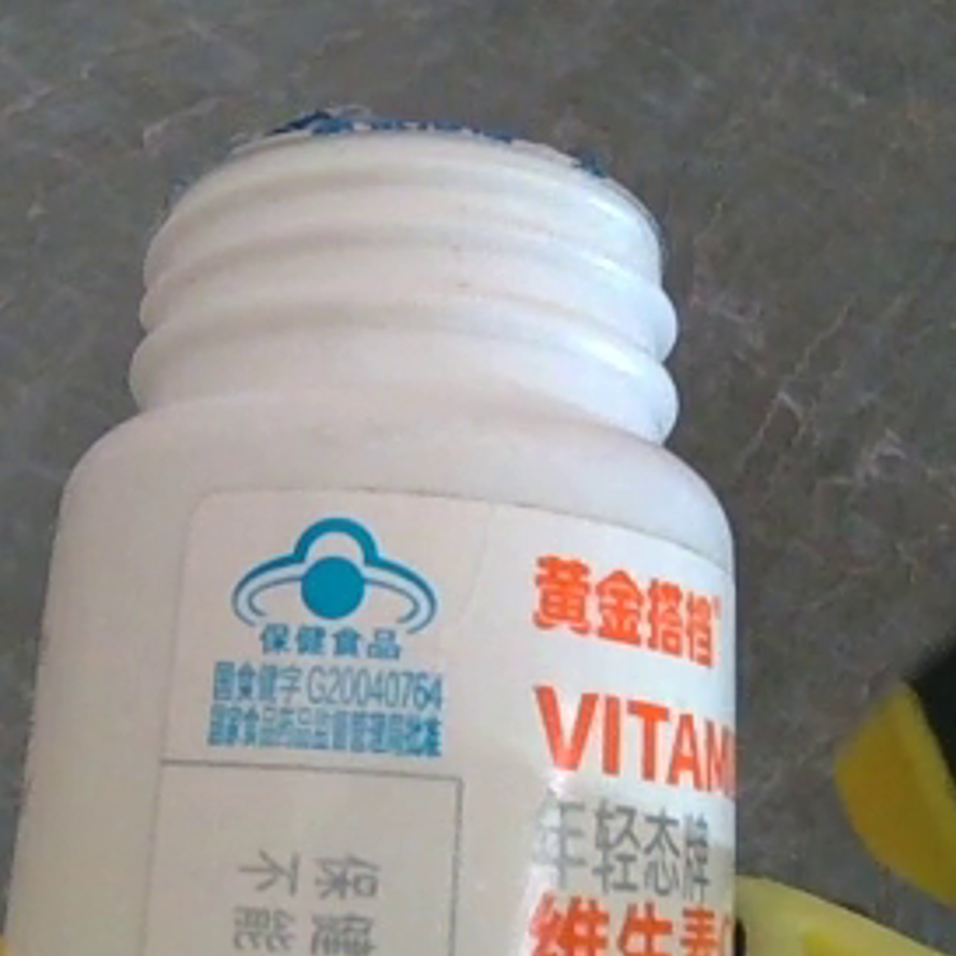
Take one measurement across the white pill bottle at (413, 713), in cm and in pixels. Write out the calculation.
True size ≈ 3.9 cm
Opposite edges: (37, 711), (730, 716)
Size in pixels = √((730 − 37)² + (716 − 711)²) = 693 px
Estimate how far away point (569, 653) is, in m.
0.07
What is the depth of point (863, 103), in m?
0.51
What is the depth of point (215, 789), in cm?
6.6
